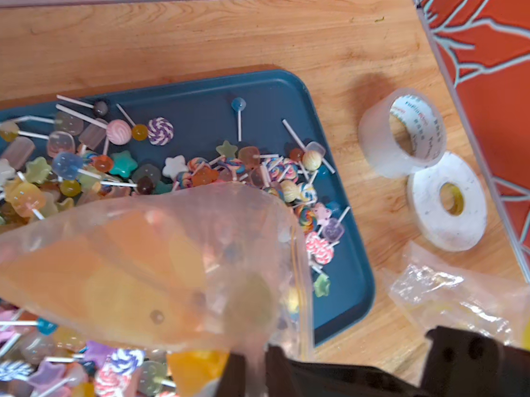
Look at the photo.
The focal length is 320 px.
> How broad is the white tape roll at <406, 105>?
About 10.3 cm, judging by the image.
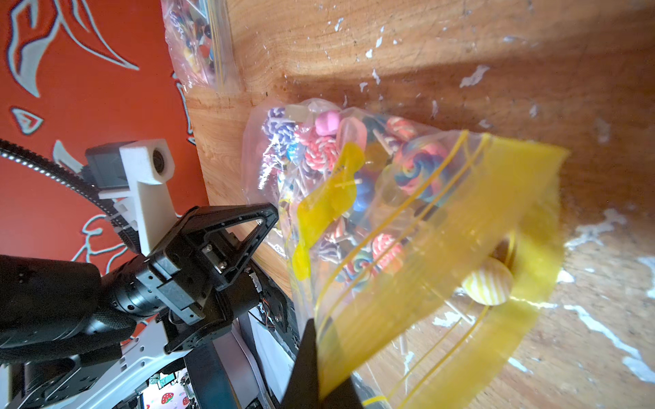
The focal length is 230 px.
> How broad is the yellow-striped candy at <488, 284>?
About 2.0 cm, judging by the image.
